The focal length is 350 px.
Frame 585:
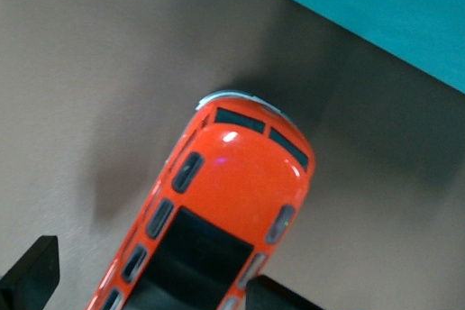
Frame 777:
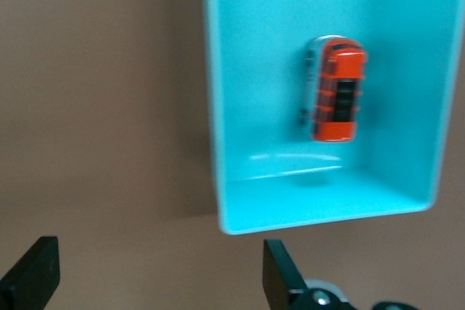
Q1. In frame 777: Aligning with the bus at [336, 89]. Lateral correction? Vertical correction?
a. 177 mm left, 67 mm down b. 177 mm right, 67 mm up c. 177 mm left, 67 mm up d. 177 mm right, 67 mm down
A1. b

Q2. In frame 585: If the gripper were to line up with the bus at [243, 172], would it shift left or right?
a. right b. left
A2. a

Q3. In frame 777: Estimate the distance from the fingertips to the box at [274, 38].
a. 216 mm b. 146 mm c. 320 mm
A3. c

